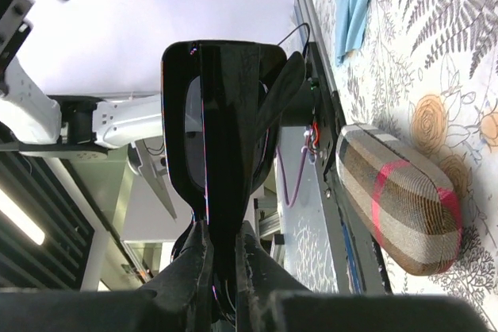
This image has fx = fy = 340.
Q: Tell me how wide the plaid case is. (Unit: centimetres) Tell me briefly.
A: I'd estimate 5.7 cm.
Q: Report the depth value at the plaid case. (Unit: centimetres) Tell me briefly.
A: Somewhere near 18.3 cm.
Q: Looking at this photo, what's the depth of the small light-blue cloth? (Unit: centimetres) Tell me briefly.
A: About 32.2 cm.
